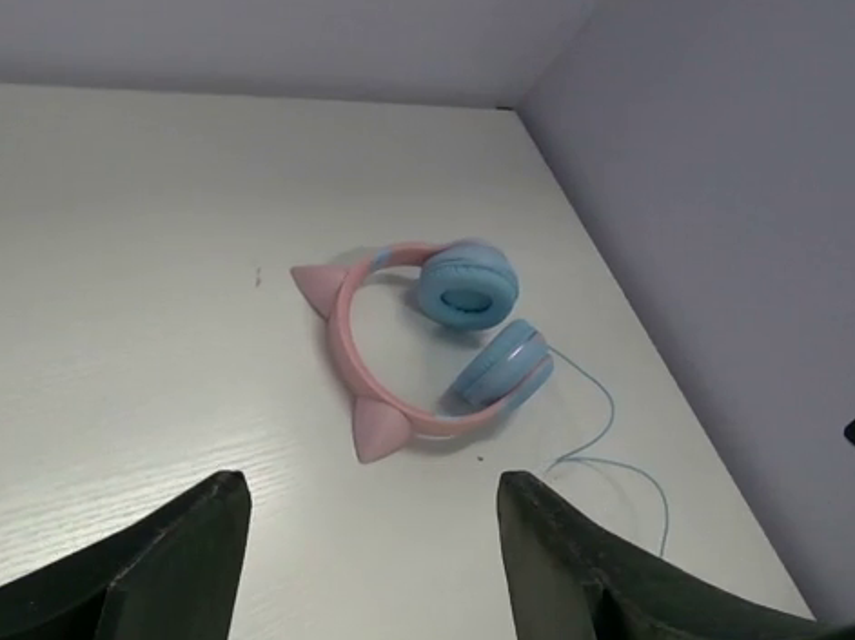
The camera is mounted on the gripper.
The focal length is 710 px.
Only counting the approach direction, the pink cat ear @ x=316, y=281 is forward of the fingertip plane by 35.9 centimetres.
The left-right offset of the pink cat ear @ x=316, y=281 with respect to the end effector is 5.8 centimetres to the left.
